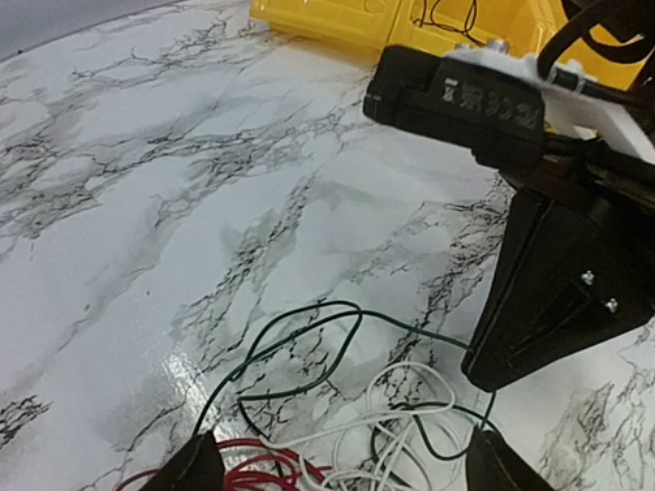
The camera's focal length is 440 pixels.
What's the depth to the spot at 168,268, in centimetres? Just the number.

22.2

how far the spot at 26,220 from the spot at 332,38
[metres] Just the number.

0.270

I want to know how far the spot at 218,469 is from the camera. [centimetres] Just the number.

9.5

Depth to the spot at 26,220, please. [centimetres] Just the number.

22.3

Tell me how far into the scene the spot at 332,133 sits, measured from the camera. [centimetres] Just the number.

29.7

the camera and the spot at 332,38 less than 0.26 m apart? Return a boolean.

False

